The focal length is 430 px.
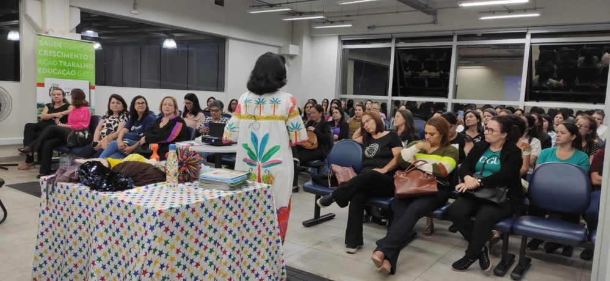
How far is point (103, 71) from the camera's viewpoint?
330 inches

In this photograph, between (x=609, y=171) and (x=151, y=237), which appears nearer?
(x=151, y=237)

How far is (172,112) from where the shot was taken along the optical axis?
480 centimetres

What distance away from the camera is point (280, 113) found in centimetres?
279

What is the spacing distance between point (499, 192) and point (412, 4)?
23.8 ft

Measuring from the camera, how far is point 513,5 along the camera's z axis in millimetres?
9352

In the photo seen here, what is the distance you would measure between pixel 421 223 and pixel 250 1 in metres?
8.02

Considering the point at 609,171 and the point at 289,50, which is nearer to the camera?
the point at 609,171

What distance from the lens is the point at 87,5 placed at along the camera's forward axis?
7.73 metres

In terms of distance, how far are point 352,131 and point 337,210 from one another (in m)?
2.42

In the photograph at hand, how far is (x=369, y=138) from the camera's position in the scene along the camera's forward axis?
156 inches

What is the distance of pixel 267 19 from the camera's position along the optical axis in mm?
11586

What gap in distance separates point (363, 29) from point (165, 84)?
5.41m

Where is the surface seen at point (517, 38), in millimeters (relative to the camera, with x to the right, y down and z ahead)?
(4840, -2316, 9781)

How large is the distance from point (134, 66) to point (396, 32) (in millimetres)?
6435

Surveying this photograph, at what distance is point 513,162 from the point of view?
3.20 m

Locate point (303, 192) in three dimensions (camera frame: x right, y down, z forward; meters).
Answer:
(-0.02, 0.68, 5.65)

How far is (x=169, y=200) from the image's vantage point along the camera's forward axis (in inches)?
80.1

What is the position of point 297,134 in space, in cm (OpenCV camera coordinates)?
(-5, -4, 285)

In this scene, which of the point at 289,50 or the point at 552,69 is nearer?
the point at 552,69

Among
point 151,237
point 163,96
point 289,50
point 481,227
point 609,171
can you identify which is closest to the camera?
point 151,237

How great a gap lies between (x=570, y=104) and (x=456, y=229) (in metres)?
6.83

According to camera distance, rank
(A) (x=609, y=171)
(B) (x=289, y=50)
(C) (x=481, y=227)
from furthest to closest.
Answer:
(B) (x=289, y=50), (C) (x=481, y=227), (A) (x=609, y=171)
